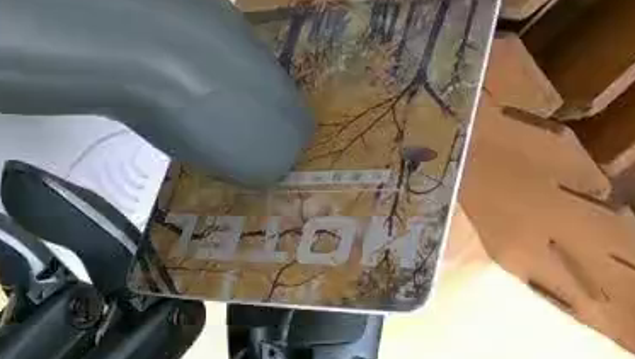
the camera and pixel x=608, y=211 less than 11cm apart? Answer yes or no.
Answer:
no
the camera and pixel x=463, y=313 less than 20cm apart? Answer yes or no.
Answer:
no
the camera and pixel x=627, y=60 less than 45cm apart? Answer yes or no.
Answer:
yes
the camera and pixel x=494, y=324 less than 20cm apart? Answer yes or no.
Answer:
no
